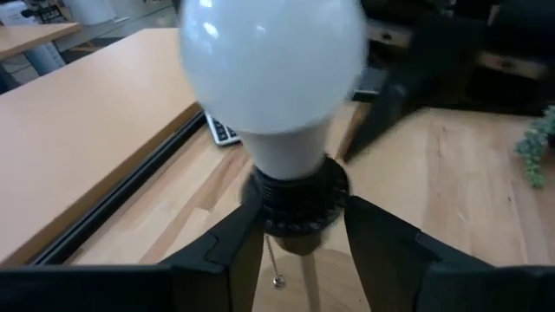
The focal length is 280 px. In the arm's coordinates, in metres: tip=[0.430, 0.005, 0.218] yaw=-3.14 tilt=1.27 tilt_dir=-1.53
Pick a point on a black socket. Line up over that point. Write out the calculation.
Black socket: at (299, 195)
Where the gripper would land: (305, 207)
Offset right in the image ~ -0.002 m
Offset up in the image ~ -0.001 m
Image right, in the arm's axes = (cos(yaw), sin(yaw)) = (cos(-3.14), sin(-3.14)) = (-1.000, -0.002)
Image up, in the arm's axes = (-sin(yaw), cos(yaw)) = (0.002, -1.000)
Move = offset right * image right + offset up * image up = -0.002 * (-1.000, -0.002) + (-0.001) * (0.002, -1.000) = (0.002, 0.001) m
Goal = tip + move = (0.430, 0.005) + (0.002, 0.001) = (0.432, 0.006) m
Distance to move = sqrt(0.002**2 + 0.001**2) = 0.002 m
Lined up before moving (within 0.02 m)? 0.002 < 0.02, so yes
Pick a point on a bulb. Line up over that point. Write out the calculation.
Bulb: at (269, 70)
Where the gripper would land: (305, 207)
Offset right in the image ~ -0.007 m
Offset up in the image ~ -0.008 m (measured in the arm's xy plane; from this camera angle, the point appears above the landing spot)
Image right, in the arm's axes = (cos(yaw), sin(yaw)) = (cos(-3.14), sin(-3.14)) = (-1.000, -0.002)
Image up, in the arm's axes = (-sin(yaw), cos(yaw)) = (0.002, -1.000)
Move = offset right * image right + offset up * image up = -0.007 * (-1.000, -0.002) + (-0.008) * (0.002, -1.000) = (0.007, 0.008) m
Goal = tip + move = (0.430, 0.005) + (0.007, 0.008) = (0.437, 0.013) m
Distance to move = sqrt(0.007**2 + 0.008**2) = 0.011 m
Lined up before moving (within 0.02 m)? 0.011 < 0.02, so yes
